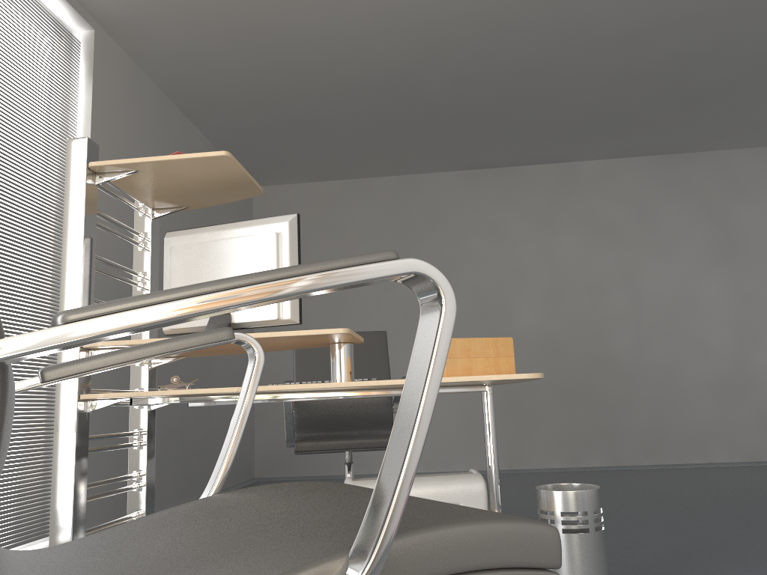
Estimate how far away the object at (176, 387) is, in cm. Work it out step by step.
Edge pixels: (158, 387), (193, 385)
True span: about 12.8 cm
Apparent span = sqrt((193 - 158)^2 + (387 - 385)^2) = 35 px
Focal length: about 660 px
Depth = focal length * true span / apparent span = 660 * 12.8 / 35 = 241.4 cm
